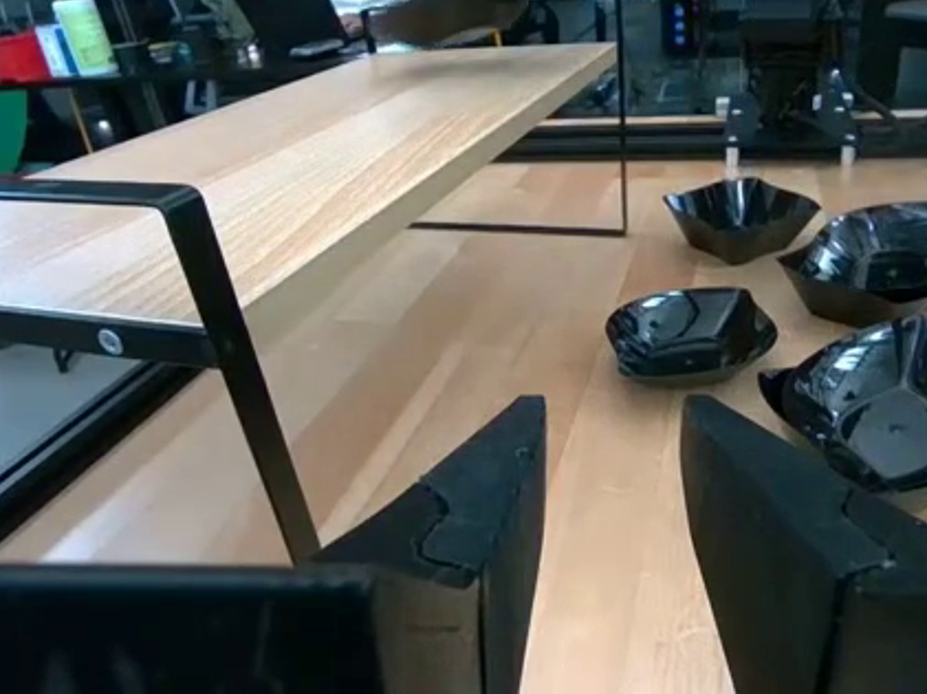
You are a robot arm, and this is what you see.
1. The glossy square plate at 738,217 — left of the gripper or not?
no
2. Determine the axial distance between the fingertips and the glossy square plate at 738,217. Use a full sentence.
To be level with the glossy square plate at 738,217, the gripper must still advance 0.401 m.
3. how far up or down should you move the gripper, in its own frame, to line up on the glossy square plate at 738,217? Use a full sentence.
The up/down move of the end effector in its own frame that lines it up with the glossy square plate at 738,217 is 0.059 m down.
